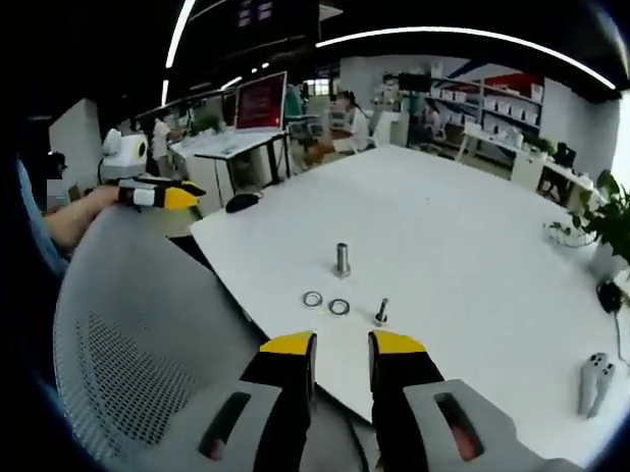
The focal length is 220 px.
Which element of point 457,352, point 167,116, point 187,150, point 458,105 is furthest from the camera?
point 167,116

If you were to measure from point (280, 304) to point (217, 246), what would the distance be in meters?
0.262

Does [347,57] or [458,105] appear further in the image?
[347,57]

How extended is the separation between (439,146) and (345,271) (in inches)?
187.51

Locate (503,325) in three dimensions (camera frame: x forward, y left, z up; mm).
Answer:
(241, -321, -157)

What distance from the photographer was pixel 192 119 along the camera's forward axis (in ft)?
11.672

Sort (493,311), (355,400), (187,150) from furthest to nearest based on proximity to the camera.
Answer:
(187,150) > (493,311) > (355,400)

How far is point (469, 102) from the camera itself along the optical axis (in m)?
3.007

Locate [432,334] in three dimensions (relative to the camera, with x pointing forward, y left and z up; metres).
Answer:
(0.268, -0.176, -0.151)

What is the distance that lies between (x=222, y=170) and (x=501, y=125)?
5.175m

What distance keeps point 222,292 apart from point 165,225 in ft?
8.858

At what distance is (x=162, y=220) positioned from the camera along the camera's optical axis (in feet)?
8.234

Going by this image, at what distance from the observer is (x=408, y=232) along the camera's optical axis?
0.477 meters

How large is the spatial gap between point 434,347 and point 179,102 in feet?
18.729

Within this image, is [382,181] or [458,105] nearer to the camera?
[382,181]

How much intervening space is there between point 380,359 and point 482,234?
552 millimetres

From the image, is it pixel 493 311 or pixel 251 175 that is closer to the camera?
pixel 493 311

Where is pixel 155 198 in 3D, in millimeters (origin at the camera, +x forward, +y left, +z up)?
(232, 218, 51)

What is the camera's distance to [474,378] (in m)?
0.190

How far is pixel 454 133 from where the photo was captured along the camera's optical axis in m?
3.513

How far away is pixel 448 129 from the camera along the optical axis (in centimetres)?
355.7

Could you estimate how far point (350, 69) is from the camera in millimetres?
3876

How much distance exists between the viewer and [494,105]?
8.761 ft
